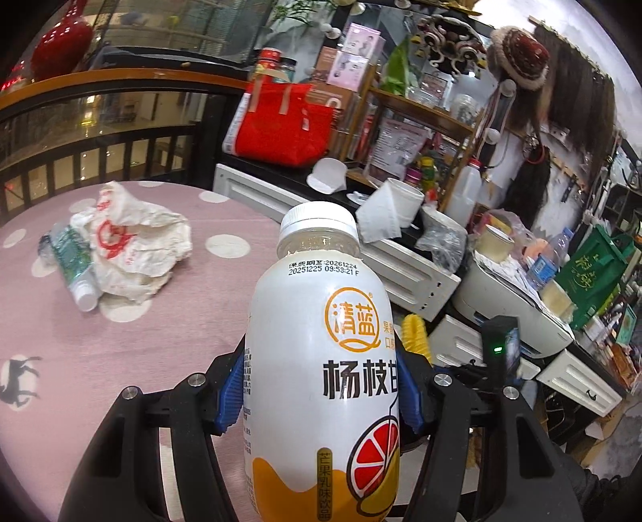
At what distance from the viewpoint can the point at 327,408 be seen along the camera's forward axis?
0.069 metres

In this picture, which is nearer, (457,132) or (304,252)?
(304,252)

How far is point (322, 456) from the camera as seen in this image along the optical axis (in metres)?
0.062

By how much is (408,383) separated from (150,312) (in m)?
0.260

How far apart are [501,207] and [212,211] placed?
916 millimetres

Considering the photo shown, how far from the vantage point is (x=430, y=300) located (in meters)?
0.572

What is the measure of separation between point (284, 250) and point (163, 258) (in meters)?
0.210

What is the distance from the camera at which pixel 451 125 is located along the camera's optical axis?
0.549 metres

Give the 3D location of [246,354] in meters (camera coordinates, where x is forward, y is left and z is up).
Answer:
(0.090, 0.030, -0.034)

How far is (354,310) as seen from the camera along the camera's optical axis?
3.35 inches

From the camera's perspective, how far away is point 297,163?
636 mm

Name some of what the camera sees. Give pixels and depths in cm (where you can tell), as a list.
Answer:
- small clear bottle (74,264)
- tissue roll (391,209): 53.7 cm
- red bag (285,124): 58.9 cm
- dark wooden railing (100,148)
- white drink bottle (321,361): 7.6 cm

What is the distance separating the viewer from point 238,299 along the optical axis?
284 millimetres

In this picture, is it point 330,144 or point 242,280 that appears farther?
point 330,144

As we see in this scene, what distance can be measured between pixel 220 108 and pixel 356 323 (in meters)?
1.298

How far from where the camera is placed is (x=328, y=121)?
68.1 cm

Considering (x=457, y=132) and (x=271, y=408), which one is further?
(x=457, y=132)

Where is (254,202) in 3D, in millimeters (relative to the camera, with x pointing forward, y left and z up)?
(679, 193, 193)
